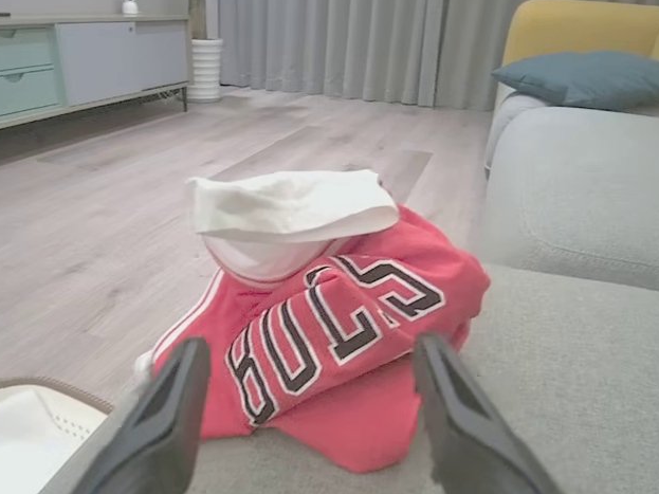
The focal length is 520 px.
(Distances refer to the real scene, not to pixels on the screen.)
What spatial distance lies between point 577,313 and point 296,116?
9.444 ft

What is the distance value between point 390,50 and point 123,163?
2.315 metres

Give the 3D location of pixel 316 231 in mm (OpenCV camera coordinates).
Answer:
(-6, -7, 255)

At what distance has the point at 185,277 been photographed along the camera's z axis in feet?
4.009

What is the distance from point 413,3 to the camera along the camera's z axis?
3598 mm

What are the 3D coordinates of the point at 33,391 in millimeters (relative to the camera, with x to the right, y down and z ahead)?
(-380, 184, 626)

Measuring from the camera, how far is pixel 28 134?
243.5cm

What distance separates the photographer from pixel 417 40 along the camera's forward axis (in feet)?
12.020

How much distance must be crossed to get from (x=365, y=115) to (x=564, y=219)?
2743 mm

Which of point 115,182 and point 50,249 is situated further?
point 115,182

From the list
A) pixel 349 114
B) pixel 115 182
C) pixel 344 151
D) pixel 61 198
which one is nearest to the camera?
pixel 61 198

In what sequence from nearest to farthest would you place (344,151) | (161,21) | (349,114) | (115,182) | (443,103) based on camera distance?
(115,182)
(344,151)
(161,21)
(349,114)
(443,103)

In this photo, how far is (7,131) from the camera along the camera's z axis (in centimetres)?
235.8

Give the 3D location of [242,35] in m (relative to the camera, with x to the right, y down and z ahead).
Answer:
(-0.649, -1.563, 3.992)

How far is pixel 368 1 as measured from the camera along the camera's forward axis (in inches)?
144.50

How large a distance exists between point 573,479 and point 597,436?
0.129 feet

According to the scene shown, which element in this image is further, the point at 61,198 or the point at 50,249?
the point at 61,198

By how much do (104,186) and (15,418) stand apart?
1.313m

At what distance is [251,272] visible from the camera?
0.263 m

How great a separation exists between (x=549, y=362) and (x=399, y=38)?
12.085 feet

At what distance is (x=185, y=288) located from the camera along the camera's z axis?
1172 mm

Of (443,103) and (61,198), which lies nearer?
(61,198)

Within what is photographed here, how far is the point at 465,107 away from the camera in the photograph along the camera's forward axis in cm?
374.1
